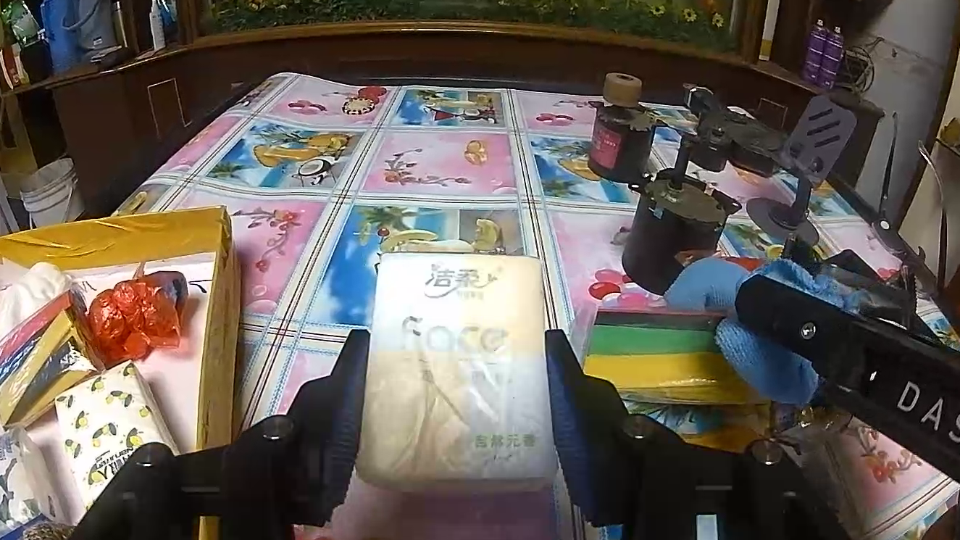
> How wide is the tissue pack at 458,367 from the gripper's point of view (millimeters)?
Looks like 45 mm.
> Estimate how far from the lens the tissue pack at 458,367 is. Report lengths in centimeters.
Depth: 10.8 cm.
